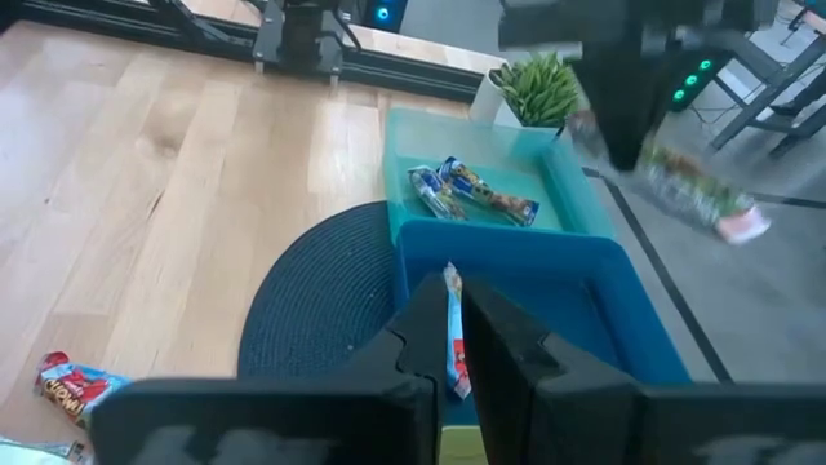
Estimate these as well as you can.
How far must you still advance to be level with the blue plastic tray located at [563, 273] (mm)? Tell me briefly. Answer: Something like 355 millimeters.
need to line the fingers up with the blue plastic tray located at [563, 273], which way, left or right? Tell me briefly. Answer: right
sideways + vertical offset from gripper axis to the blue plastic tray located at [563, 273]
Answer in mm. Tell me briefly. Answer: You'd move 171 millimeters to the right and 169 millimeters down.
